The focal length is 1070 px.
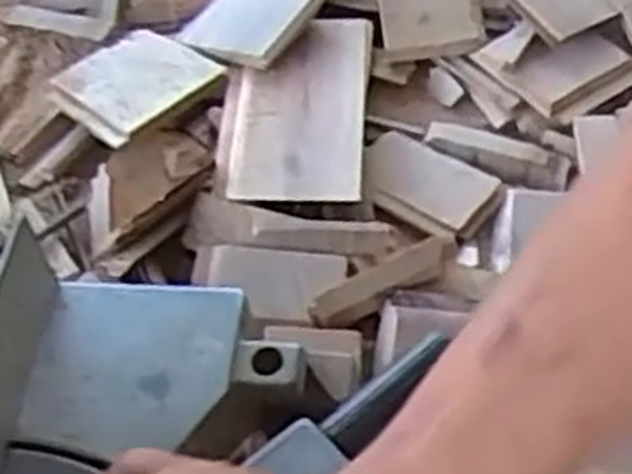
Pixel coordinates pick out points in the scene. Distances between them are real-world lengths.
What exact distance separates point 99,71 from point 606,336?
1.628ft

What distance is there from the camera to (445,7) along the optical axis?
2.511ft

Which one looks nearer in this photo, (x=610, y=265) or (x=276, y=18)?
(x=610, y=265)

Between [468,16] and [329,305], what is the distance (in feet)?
0.867

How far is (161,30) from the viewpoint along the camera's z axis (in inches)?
31.46

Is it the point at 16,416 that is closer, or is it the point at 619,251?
the point at 619,251

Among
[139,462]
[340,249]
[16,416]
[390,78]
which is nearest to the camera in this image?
[139,462]

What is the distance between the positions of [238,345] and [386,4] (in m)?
0.353

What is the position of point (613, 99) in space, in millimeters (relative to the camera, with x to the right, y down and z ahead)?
(204, -94, 725)

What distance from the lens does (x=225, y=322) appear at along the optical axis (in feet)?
1.721

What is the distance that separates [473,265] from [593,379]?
0.305m

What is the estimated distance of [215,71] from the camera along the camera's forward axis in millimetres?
741

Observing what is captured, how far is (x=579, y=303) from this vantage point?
0.360 m

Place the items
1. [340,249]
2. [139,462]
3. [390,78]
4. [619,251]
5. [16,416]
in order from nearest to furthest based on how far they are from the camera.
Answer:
[619,251] < [139,462] < [16,416] < [340,249] < [390,78]

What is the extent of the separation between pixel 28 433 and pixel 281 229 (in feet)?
0.691

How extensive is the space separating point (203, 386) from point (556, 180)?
0.995ft

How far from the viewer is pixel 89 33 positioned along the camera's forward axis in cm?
78.9

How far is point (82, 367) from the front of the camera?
0.521 metres

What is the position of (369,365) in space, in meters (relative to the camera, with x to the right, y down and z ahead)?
(0.032, 0.076, 0.633)

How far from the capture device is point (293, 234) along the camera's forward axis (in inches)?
25.59

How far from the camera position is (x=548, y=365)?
14.15 inches

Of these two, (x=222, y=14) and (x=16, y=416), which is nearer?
(x=16, y=416)

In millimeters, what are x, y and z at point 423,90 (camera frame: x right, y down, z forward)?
(77, -104, 760)
